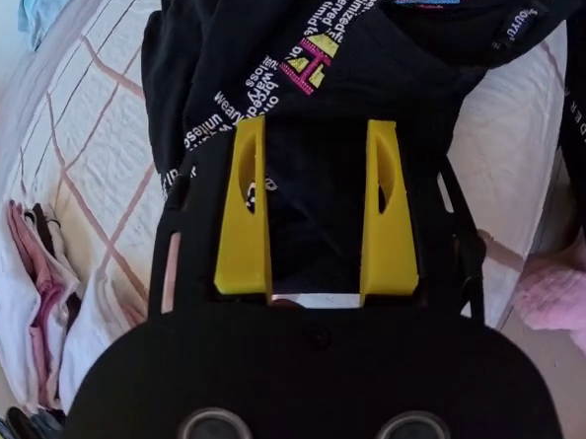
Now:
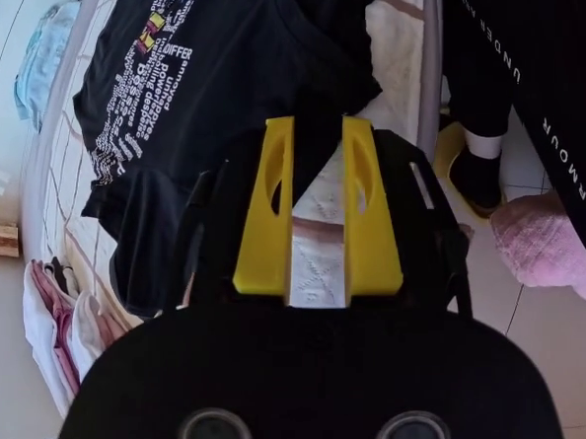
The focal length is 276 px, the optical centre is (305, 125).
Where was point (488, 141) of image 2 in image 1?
hidden
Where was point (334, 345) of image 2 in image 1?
on the gripper
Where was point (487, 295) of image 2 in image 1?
hidden
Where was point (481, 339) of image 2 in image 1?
on the gripper
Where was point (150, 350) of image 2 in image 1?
on the gripper
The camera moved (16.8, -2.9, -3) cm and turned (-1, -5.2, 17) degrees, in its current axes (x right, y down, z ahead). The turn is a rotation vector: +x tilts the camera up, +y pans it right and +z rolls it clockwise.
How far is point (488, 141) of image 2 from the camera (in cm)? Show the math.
In image 1: hidden, so can't triangulate
Depth ≈ 45.3 cm
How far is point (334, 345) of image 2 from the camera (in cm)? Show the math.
In image 1: it moves with the camera, so can't triangulate
Depth ≈ 4.5 cm
